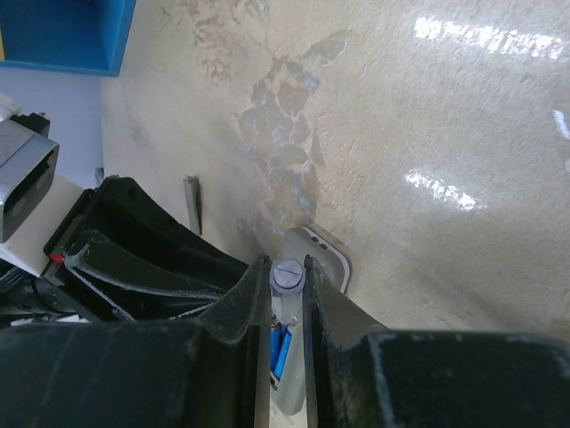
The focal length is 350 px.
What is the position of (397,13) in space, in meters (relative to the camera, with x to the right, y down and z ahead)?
(0.046, -0.089, 0.151)

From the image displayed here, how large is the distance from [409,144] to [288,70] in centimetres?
9.7

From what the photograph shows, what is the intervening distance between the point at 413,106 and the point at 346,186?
55mm

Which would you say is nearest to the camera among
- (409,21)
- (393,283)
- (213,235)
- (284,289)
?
(284,289)

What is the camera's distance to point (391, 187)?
6.57 inches

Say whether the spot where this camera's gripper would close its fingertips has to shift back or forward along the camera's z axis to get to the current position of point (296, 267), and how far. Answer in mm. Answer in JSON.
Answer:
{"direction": "back", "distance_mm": 26}

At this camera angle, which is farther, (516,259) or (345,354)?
(516,259)

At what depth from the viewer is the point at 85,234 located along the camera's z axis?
183 mm

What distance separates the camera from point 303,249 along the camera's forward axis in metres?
0.200

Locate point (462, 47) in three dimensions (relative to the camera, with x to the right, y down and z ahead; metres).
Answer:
(0.065, -0.065, 0.132)

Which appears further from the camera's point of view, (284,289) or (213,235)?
(213,235)

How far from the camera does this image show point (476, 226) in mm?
138

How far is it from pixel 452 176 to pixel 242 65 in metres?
0.176

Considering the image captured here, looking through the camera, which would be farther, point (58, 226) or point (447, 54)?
point (58, 226)

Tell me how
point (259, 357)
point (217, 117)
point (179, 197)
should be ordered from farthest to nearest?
1. point (179, 197)
2. point (217, 117)
3. point (259, 357)

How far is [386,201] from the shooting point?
17.0 cm

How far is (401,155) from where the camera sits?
16.0 cm

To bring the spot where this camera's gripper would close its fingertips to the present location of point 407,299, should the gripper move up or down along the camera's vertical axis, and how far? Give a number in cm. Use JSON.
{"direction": "down", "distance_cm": 2.1}

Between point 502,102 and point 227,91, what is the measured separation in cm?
20.4

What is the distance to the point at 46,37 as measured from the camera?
18.25 inches

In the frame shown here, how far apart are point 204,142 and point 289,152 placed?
12.6cm

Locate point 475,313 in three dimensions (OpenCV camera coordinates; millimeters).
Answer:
(76, 39, 144)

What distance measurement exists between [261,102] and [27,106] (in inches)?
22.47

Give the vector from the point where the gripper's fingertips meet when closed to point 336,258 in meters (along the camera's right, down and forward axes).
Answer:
(0.026, 0.003, 0.044)

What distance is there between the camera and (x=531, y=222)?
12.3 cm

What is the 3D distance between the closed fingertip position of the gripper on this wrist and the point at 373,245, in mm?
54

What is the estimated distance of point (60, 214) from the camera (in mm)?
193
